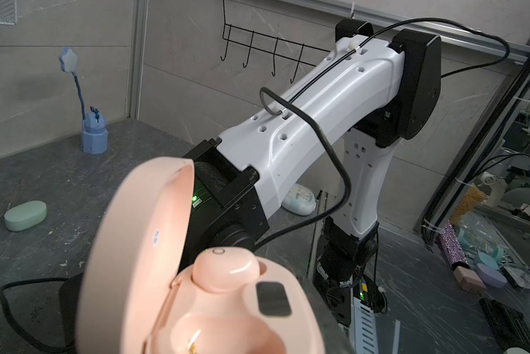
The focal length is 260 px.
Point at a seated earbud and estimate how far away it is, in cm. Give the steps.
Location: (227, 267)
Opposite edges: (192, 273), (258, 265)
Span in pixels = sqrt((258 - 192)^2 + (273 - 265)^2) = 66 px
Real span ≈ 2.1 cm
Distance = focal length * real span / span in pixels = 260 * 2.1 / 66 = 8.3 cm
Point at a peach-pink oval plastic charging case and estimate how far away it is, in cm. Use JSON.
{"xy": [229, 348], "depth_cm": 6.1}
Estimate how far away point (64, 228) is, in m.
0.476
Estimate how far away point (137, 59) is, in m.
0.916
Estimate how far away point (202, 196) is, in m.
0.186
